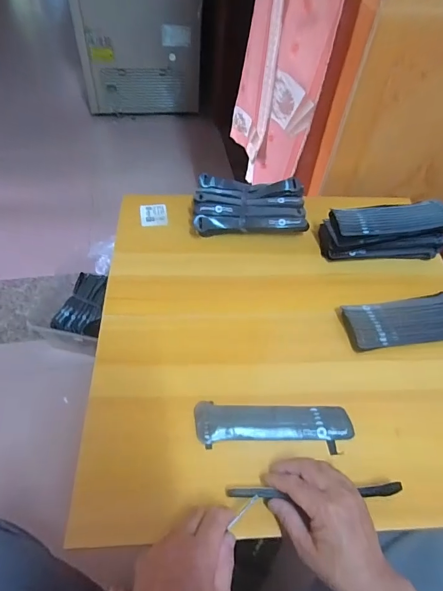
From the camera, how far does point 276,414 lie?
19.81 inches

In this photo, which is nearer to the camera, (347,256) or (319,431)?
(319,431)

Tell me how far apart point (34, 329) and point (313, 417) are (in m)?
0.87

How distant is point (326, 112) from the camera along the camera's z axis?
0.77 metres

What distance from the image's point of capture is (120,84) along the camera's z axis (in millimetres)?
1721

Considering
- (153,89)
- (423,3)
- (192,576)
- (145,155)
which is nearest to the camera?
(192,576)

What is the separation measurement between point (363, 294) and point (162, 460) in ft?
1.43

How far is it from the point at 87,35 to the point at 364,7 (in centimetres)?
135.1

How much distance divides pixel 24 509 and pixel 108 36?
1705mm

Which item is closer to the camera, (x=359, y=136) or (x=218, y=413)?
(x=218, y=413)

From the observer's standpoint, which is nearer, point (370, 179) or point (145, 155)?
point (370, 179)

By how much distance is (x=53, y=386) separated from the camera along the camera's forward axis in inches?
41.10

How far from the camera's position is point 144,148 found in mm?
1954

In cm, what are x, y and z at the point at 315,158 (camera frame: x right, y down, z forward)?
(20.7, -30.1, 83.4)

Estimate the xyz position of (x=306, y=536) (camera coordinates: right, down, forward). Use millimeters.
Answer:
(86, 245, 386)

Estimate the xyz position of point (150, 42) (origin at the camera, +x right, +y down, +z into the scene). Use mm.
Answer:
(-302, -1073, 1609)

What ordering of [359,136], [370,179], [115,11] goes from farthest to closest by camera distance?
1. [115,11]
2. [370,179]
3. [359,136]

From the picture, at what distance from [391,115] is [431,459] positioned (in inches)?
24.51

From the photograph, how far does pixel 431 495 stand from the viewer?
0.62 metres

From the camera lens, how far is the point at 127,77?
1.70 m

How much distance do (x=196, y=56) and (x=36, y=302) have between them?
125.9 cm

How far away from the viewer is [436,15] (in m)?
0.59

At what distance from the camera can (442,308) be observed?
1.997ft
